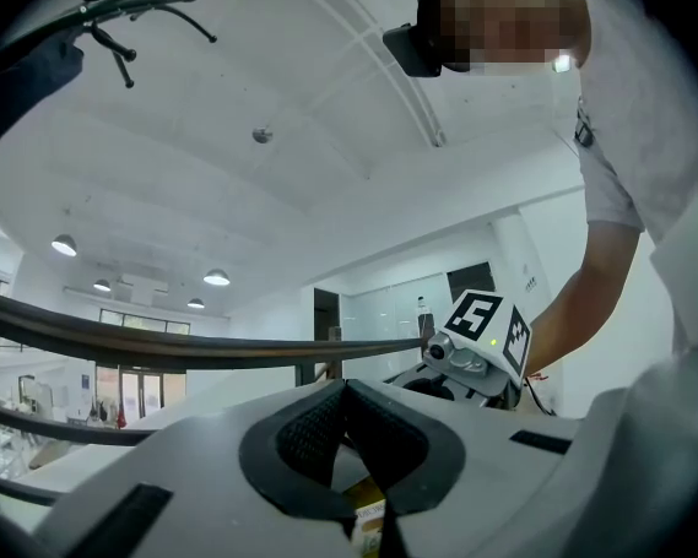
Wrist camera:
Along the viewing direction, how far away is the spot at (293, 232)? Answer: 15.3 ft
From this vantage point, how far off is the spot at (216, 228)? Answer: 13.5 ft
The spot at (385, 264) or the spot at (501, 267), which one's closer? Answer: The spot at (501, 267)
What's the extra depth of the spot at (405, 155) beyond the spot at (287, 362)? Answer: 8.6 ft
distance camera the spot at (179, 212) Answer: 11.2 ft
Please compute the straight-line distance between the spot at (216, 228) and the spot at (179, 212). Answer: 3.3 ft
